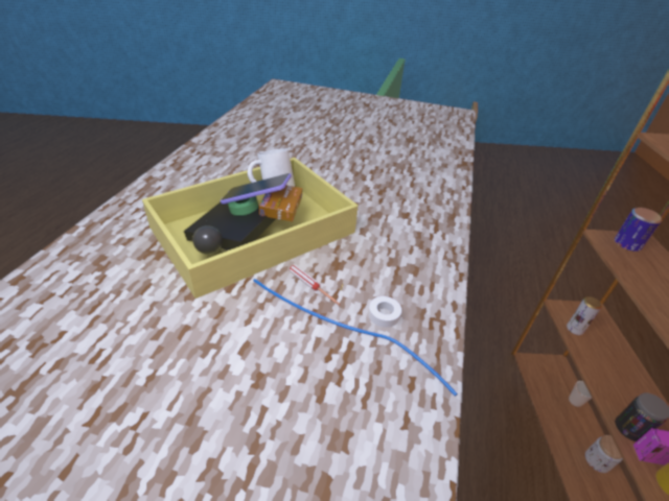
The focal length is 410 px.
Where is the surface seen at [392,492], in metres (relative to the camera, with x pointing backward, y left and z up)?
(-0.525, -0.074, -0.310)

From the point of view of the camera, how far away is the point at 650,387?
1.216 m

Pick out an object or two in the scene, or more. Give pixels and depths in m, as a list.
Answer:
- ball [207, 240]: 0.776 m
- mug [273, 165]: 0.930 m

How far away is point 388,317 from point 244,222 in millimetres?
363

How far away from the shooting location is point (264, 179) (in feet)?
3.129

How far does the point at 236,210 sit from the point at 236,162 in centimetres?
33.4

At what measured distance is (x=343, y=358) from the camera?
67.7 cm

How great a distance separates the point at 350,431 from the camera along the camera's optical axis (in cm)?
58.2

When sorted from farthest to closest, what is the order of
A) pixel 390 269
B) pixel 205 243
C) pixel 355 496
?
pixel 390 269 > pixel 205 243 > pixel 355 496

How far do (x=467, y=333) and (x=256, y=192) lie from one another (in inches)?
49.25

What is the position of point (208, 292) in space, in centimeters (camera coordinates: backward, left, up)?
(-76.9, 23.7, -8.0)

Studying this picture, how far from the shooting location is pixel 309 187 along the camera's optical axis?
3.353 ft

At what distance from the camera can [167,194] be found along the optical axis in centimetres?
88.5

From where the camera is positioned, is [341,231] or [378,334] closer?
[378,334]

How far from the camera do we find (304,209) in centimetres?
99.9

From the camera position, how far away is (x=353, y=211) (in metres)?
0.897

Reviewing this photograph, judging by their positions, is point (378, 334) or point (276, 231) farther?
point (276, 231)

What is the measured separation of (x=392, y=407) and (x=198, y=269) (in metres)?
0.400
